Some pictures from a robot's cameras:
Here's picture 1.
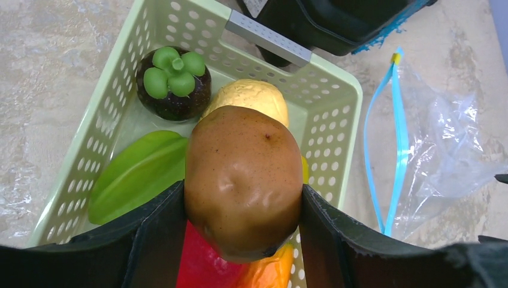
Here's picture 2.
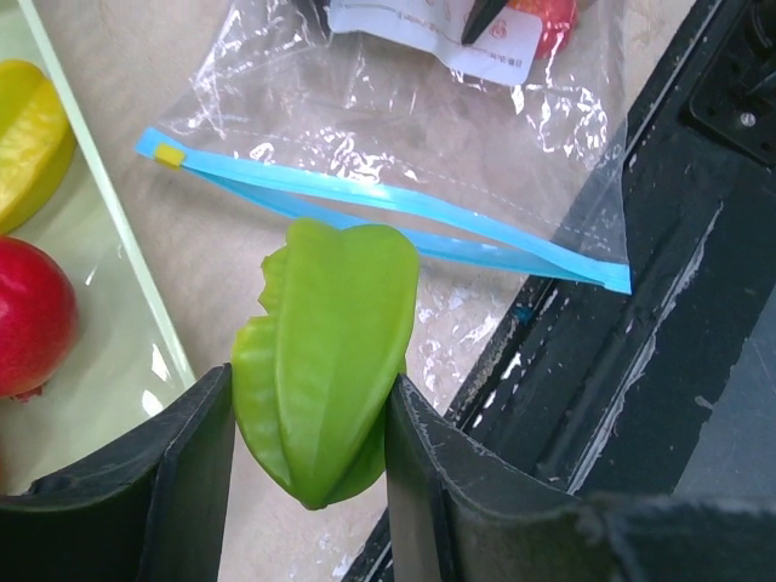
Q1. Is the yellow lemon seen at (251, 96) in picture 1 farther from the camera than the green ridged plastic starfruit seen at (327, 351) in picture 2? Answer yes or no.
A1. yes

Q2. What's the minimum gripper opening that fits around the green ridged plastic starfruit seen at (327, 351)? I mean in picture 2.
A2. 44 millimeters

